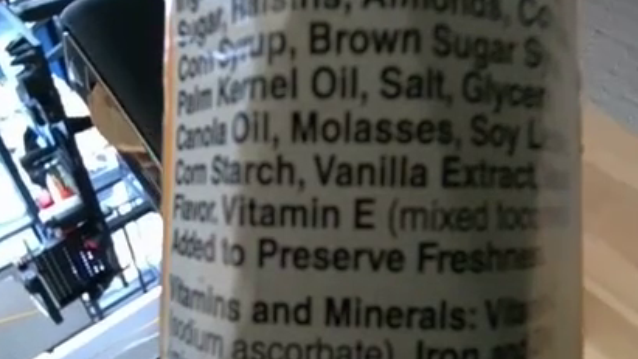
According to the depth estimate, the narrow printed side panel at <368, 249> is 3.5 cm from the camera.
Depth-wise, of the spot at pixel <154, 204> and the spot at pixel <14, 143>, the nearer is the spot at pixel <154, 204>.
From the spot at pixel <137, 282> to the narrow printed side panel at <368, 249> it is 467.1 cm.
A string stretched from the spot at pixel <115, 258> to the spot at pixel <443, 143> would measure 280.7 cm.
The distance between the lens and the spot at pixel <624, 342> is 38.8 cm.
